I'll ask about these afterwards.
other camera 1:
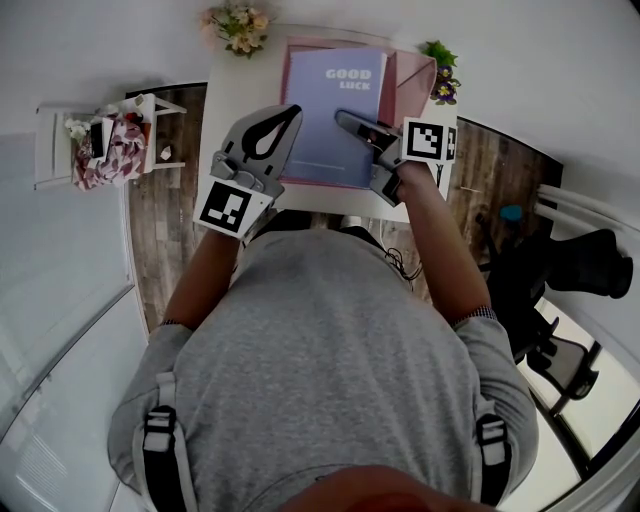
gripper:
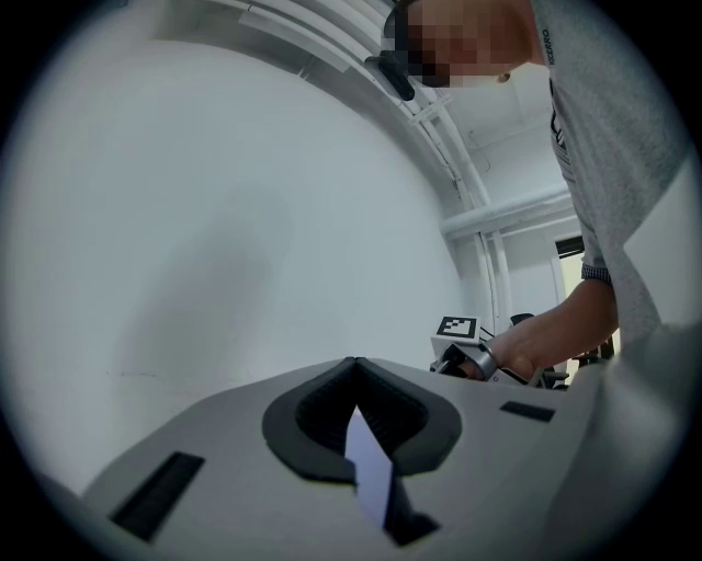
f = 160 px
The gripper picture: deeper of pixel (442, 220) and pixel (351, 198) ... pixel (442, 220)
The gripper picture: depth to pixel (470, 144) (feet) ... 5
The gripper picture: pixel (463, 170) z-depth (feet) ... 5
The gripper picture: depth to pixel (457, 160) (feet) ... 5
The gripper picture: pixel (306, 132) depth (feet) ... 2
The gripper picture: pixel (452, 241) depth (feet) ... 6
